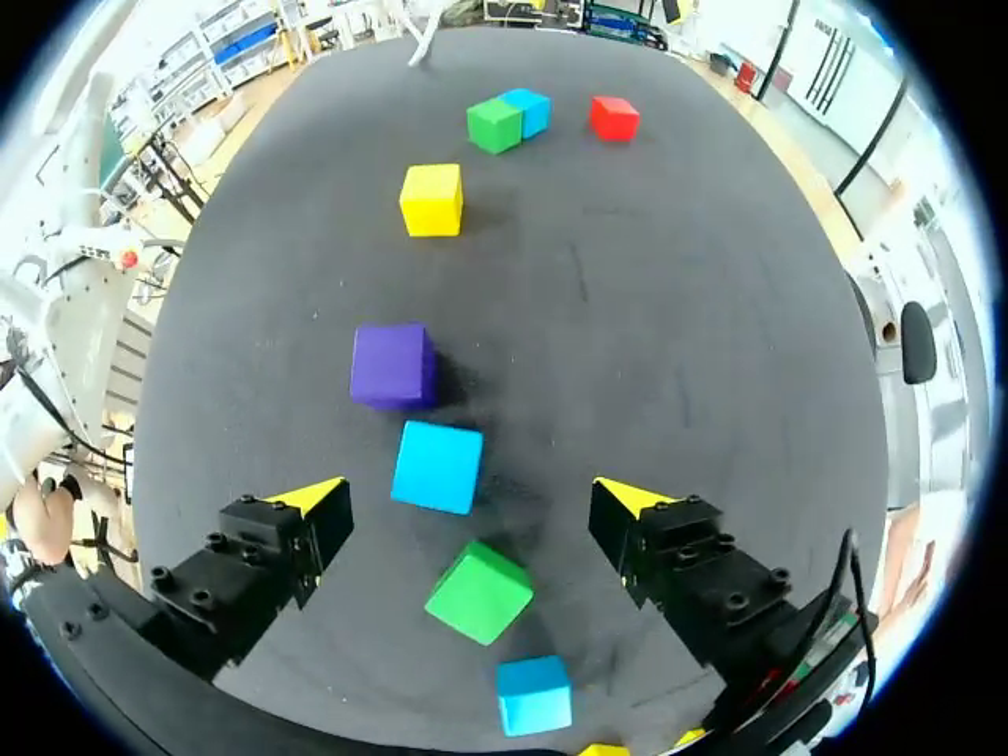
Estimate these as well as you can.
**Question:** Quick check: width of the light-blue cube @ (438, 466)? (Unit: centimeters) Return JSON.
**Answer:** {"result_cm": 3.1}

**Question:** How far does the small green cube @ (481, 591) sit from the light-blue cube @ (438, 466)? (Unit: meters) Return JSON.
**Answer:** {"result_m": 0.050}

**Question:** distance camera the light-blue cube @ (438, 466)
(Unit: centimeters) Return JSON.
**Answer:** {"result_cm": 11.6}

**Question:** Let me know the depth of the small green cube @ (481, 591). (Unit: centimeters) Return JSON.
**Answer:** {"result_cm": 10.1}

